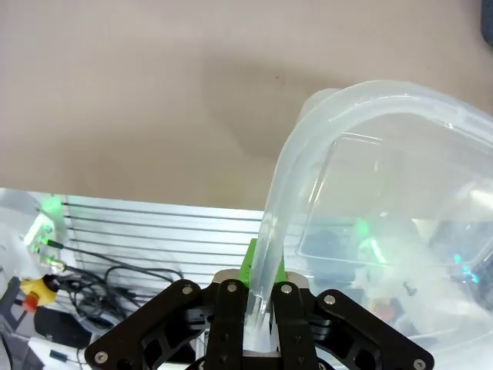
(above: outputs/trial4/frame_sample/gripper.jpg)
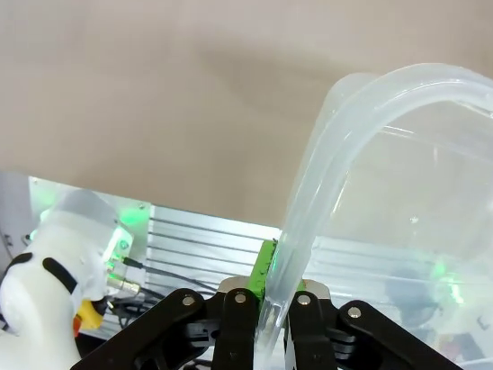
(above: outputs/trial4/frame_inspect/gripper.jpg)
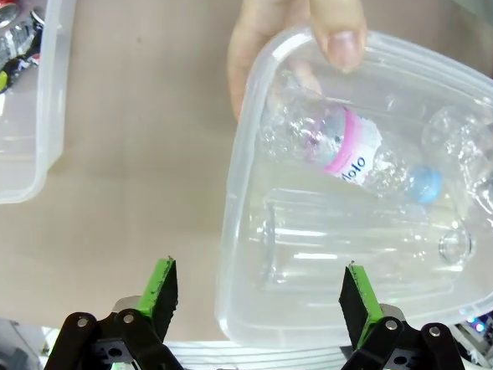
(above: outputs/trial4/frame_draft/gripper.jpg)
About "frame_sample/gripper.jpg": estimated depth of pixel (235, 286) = 10.9 cm.
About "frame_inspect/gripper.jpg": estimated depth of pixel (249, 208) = 38.5 cm.
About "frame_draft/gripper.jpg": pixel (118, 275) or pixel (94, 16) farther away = Pixel (118, 275).
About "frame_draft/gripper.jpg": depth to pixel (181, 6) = 29.5 cm.
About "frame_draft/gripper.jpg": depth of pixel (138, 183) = 34.7 cm.
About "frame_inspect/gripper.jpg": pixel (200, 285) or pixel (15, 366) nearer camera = Pixel (15, 366).
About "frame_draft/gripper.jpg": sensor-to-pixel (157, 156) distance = 34.1 cm.
